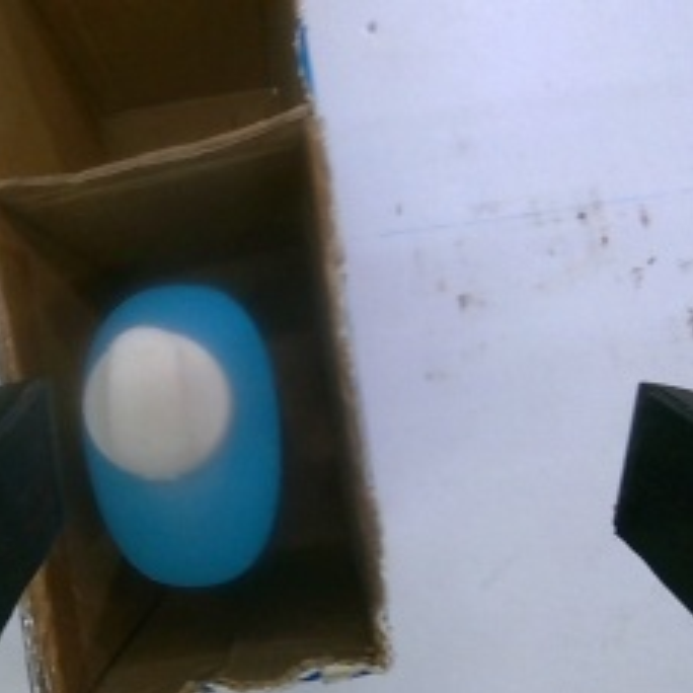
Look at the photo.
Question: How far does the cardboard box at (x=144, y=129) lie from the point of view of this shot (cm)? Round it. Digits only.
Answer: 35

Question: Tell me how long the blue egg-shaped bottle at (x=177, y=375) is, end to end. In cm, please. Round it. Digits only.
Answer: 8

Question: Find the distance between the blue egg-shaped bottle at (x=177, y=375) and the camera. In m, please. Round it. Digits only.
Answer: 0.14

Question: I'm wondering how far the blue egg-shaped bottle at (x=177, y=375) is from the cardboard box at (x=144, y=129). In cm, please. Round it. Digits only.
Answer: 25

